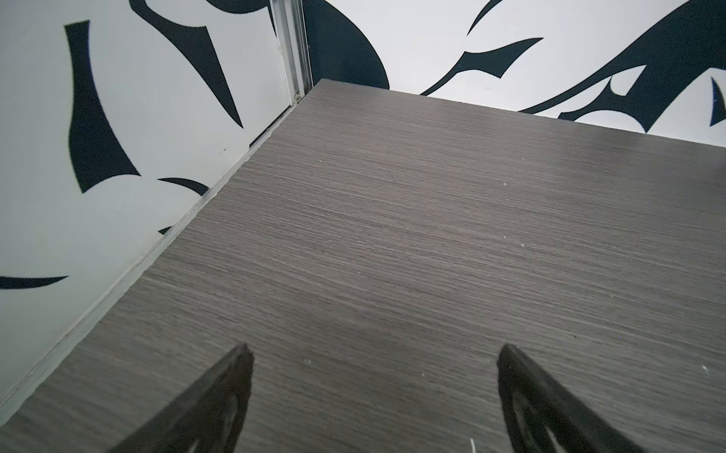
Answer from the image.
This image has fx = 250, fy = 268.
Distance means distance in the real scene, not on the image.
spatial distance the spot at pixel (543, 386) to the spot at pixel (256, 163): 29.8cm
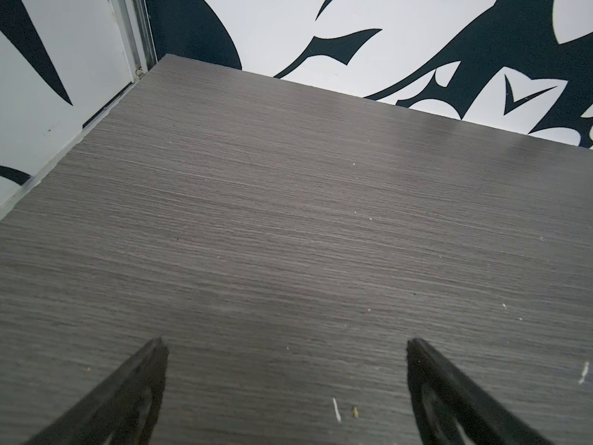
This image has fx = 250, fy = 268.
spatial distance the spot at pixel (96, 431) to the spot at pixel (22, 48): 33.6cm
